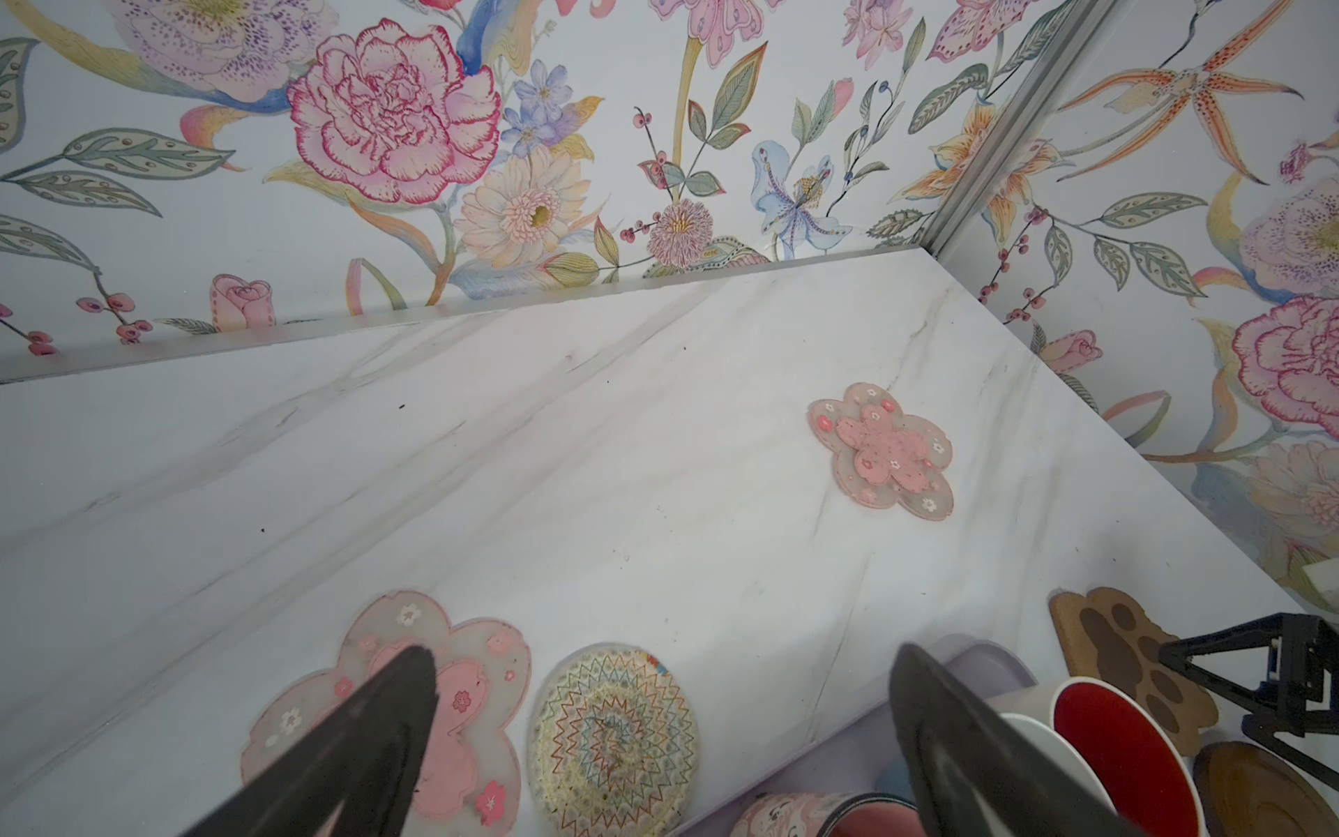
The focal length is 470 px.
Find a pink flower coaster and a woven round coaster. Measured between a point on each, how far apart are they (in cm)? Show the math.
Pink flower coaster: pixel (895, 451), depth ≈ 48.1 cm
Woven round coaster: pixel (611, 757), depth ≈ 29.1 cm
Offset in the image plane ≈ 31.3 cm
Depth offset = 48.1 - 29.1 = 19.0 cm
Straight-line distance = √(offset in the image plane² + depth offset²) = √(31.3² + 19.0²) = 36.6 cm
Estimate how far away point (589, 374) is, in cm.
46.9
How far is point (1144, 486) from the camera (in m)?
0.518
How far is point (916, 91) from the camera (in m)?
0.577
